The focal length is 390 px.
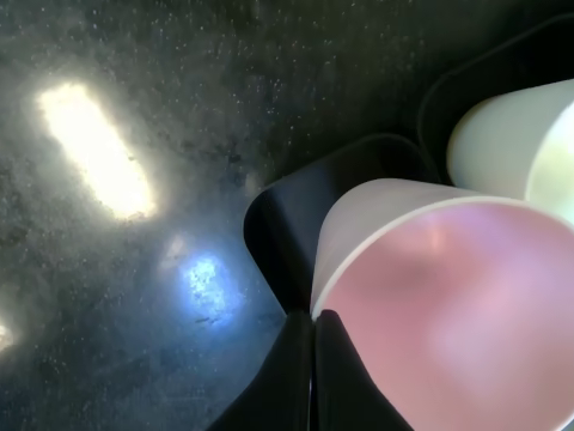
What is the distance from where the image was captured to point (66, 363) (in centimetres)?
22.0

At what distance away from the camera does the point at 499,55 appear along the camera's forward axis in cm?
20.8

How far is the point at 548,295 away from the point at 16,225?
0.235m

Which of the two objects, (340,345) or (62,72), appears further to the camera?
(62,72)

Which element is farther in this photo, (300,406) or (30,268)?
(30,268)

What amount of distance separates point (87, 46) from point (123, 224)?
88mm

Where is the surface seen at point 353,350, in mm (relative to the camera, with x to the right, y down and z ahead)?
(14, 27, 79)

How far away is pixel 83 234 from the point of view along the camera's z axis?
20.4 centimetres

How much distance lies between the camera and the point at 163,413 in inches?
9.27

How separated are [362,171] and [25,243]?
0.182 metres

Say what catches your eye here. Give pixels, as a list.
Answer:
- white cup (563, 156)
- pink cup (468, 299)

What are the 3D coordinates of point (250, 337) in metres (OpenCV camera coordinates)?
(-0.022, 0.072, 0.231)

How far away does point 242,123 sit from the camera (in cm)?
20.1

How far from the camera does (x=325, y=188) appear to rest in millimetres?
212

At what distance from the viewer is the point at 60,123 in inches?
7.50

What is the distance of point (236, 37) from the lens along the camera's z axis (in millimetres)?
191

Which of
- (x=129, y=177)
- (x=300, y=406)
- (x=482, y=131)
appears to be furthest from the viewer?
(x=129, y=177)

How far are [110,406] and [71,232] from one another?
4.28 inches
